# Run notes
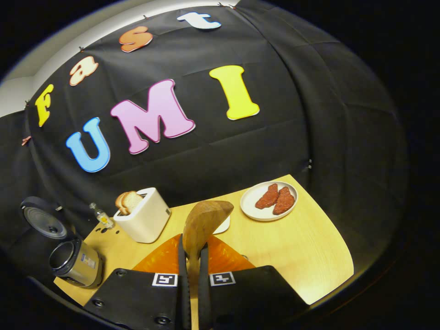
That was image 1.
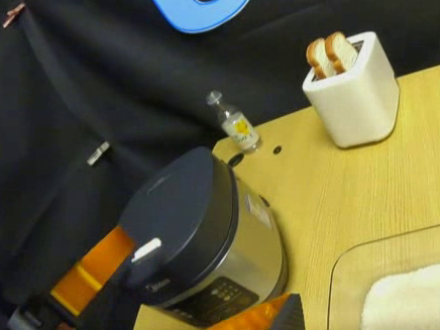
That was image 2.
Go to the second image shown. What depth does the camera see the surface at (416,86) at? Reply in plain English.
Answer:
Maybe 58.3 cm.
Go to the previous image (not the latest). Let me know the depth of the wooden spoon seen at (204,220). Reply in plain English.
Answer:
The camera is 9.6 cm from the wooden spoon seen at (204,220).
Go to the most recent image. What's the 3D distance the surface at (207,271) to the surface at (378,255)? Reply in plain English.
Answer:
Around 22.1 cm, point to point.
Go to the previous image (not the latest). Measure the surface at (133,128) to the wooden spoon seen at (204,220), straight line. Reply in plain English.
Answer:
I'd say 67.8 cm.
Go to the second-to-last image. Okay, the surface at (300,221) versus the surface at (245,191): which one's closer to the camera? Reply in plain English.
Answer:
Pretty sure it's the surface at (300,221).
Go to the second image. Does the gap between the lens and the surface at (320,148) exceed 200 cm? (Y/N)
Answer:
N
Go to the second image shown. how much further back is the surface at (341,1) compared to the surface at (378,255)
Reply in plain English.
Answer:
29.7 cm farther.
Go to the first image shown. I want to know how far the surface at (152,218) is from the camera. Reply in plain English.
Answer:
47.4 cm.
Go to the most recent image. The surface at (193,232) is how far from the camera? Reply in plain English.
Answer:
About 35.3 cm from the camera.
